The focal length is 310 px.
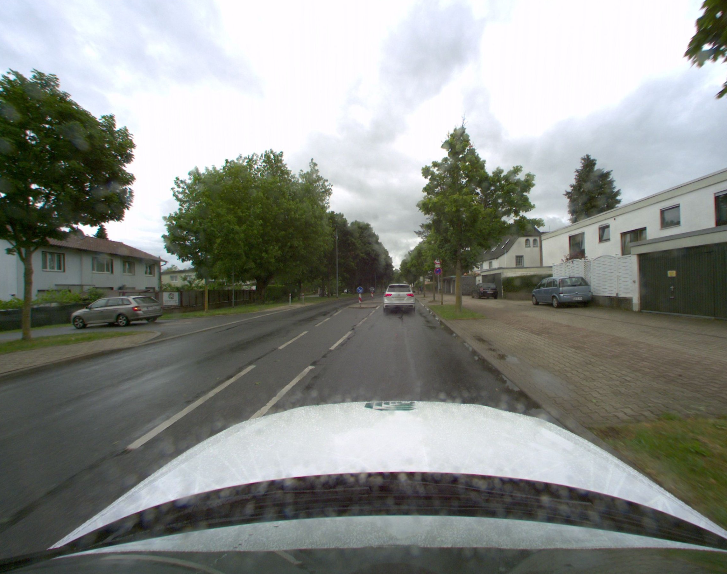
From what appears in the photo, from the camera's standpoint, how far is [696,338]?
20.8 ft

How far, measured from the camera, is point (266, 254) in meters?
26.4

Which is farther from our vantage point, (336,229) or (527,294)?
(336,229)

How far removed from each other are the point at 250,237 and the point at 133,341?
704 inches

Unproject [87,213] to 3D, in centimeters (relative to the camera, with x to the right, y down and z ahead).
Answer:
(-873, -233, 1050)

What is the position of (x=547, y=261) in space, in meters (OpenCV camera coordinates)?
(19.91, -2.71, 31.91)

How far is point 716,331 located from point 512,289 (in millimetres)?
19615

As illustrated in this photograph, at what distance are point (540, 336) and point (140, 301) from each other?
56.6 ft

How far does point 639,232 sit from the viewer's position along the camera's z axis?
19.1m

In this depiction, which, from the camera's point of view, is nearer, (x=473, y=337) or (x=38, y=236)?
(x=473, y=337)

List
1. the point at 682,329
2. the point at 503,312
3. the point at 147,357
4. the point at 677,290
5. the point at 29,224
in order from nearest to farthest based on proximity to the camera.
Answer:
the point at 147,357 → the point at 682,329 → the point at 677,290 → the point at 29,224 → the point at 503,312

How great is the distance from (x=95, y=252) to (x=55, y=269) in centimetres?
394

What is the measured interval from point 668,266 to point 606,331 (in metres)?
5.42

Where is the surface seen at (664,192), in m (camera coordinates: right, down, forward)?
(17.86, -5.50, 16.96)

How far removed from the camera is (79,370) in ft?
20.1

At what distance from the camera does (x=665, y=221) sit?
56.2 feet

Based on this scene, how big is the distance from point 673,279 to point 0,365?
18.1 meters

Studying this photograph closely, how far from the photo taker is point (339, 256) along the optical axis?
4251 cm

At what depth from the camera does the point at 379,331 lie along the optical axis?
10161 mm

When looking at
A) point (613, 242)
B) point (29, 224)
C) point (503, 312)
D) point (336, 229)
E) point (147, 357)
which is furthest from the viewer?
point (336, 229)

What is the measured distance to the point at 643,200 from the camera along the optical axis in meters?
18.5

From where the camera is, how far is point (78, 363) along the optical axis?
657cm

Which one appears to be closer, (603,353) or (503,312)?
(603,353)
